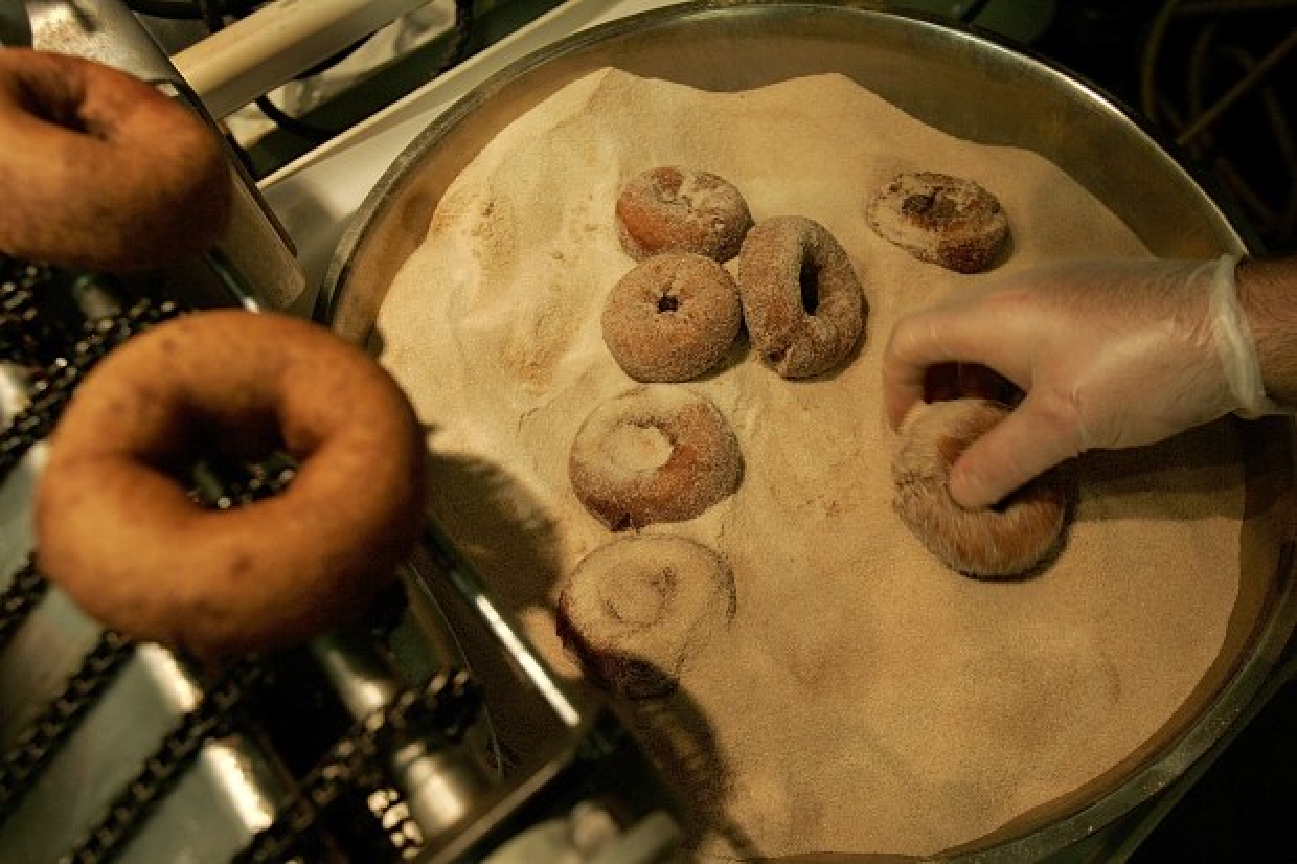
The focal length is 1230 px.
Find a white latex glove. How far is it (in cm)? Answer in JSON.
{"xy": [1084, 360], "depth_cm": 57.1}
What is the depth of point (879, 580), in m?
0.617
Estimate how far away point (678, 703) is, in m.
0.587
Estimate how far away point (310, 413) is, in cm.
38.5
